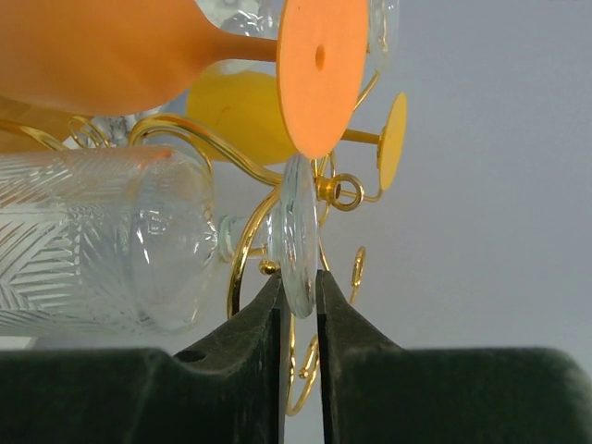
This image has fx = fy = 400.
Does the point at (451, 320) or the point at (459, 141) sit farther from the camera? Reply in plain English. The point at (459, 141) is deeper.
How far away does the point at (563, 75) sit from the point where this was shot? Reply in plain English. Its depth is about 0.468 m.
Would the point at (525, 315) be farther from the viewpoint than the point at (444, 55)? No
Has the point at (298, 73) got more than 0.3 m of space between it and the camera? No
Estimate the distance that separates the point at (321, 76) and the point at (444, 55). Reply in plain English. Around 0.457 m, point to point.
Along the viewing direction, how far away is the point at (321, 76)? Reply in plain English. Looks like 0.155 m.
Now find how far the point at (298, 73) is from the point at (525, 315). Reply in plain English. Best guess: 0.349 m.
